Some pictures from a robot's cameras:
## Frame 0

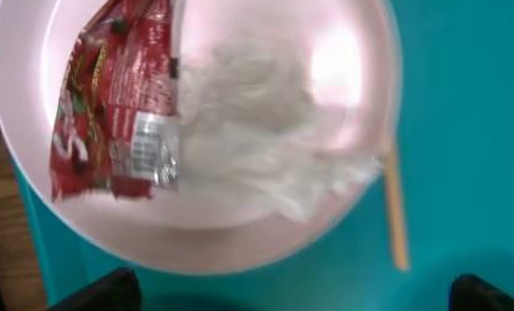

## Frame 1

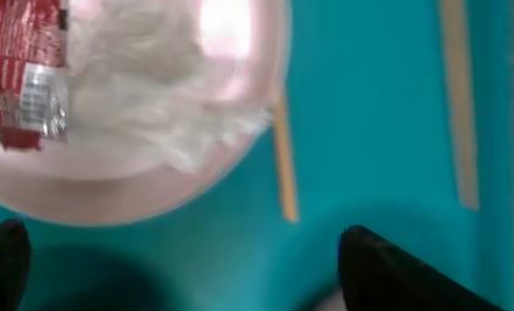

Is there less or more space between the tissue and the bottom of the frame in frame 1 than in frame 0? More
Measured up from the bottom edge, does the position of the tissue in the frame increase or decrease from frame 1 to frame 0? Decrease
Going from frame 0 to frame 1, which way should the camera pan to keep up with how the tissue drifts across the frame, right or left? Left
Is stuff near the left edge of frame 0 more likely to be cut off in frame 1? Yes
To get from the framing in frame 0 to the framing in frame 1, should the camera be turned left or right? Right
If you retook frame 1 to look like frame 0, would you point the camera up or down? Up
